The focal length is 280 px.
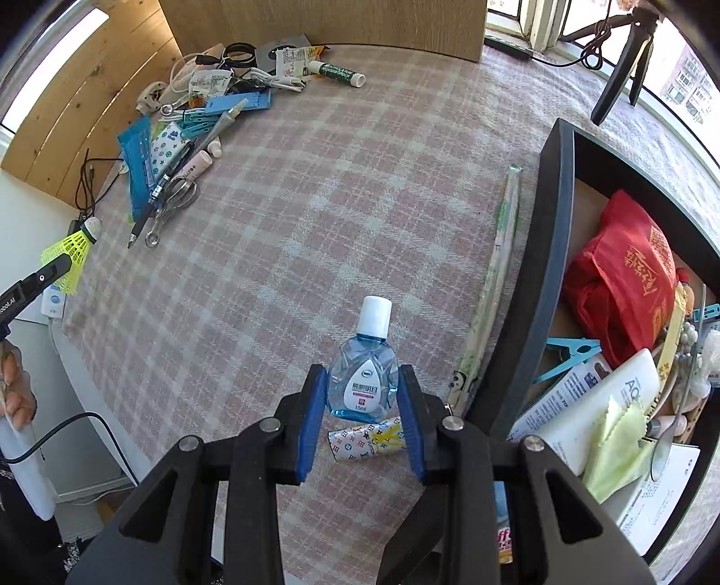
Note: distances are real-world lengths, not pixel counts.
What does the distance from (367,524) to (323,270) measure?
192mm

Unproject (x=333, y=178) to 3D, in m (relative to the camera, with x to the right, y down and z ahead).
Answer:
(-0.022, -0.096, 0.205)

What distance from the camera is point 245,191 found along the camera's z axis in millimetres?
220

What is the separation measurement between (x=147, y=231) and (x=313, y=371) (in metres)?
0.286

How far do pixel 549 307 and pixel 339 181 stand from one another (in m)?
0.172

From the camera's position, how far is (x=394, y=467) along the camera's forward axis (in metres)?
0.161

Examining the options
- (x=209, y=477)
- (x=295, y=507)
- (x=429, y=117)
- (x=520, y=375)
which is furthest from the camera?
(x=429, y=117)

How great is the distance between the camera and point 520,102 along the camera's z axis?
0.188 m

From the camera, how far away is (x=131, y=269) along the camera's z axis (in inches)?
9.45

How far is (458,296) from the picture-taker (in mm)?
173

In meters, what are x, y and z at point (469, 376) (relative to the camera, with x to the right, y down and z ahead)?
(0.067, 0.047, 0.159)

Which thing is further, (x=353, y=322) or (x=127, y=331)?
(x=127, y=331)

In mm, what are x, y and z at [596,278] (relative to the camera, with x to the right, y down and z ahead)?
(139, -13, 120)

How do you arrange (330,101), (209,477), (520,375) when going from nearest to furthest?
(209,477)
(520,375)
(330,101)

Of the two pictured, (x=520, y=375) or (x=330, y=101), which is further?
(x=330, y=101)

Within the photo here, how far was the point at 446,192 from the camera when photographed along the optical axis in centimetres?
18.6

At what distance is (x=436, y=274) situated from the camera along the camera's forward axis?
178 mm

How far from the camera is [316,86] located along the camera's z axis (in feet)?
0.767

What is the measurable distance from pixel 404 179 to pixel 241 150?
170 millimetres

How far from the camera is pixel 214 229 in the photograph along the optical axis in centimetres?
22.0

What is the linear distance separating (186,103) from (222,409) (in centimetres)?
36.4

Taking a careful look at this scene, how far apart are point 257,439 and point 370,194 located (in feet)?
0.585

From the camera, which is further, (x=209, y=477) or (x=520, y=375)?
(x=520, y=375)
